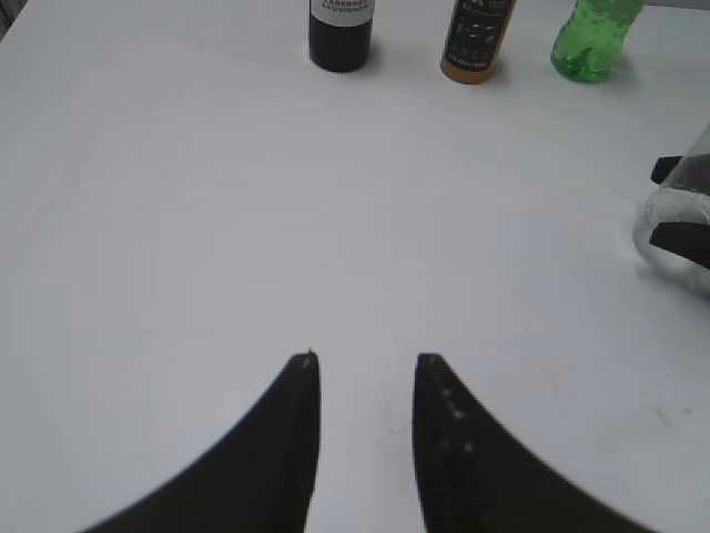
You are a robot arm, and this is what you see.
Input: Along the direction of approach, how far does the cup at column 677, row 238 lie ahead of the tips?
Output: That'd be 9.9 inches.
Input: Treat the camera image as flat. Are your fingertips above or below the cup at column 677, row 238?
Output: In the camera image, the fingertips are below the cup at column 677, row 238.
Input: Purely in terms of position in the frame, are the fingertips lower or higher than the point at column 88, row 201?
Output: In the frame, the fingertips appear lower than the point at column 88, row 201.
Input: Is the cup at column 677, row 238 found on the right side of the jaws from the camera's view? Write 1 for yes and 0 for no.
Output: 1
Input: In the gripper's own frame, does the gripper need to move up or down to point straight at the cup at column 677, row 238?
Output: It's down.
